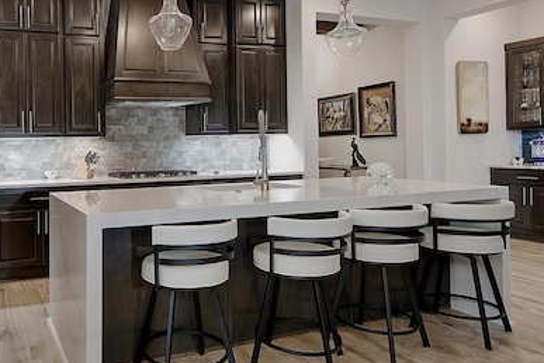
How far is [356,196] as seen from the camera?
320 cm

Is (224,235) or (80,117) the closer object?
(224,235)

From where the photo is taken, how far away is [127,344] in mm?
3091

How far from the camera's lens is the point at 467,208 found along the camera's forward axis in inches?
127

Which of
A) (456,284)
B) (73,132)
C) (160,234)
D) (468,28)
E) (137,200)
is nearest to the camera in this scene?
(160,234)

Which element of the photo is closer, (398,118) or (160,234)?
(160,234)

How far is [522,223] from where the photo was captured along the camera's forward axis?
6598 mm

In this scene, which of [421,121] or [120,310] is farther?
[421,121]

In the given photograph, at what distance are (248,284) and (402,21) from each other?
4.19 m

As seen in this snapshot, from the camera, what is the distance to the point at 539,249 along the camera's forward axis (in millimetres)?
6014

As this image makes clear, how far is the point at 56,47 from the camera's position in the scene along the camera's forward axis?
17.5 feet

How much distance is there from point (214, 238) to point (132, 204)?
0.52 m

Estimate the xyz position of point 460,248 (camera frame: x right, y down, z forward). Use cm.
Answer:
(108, 38, 326)

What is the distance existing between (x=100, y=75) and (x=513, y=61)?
15.9 feet

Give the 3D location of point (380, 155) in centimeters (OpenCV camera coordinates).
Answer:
(144, -35, 755)

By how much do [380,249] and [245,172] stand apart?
127 inches

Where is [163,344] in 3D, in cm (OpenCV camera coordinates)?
(-59, 88, 318)

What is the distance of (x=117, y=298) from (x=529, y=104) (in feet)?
18.3

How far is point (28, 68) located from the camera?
5.22 meters

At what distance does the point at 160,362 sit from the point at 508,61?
18.7 ft

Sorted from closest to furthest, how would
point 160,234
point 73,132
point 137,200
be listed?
point 160,234, point 137,200, point 73,132

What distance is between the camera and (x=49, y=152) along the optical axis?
5658 millimetres

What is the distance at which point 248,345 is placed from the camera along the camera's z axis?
3.32m
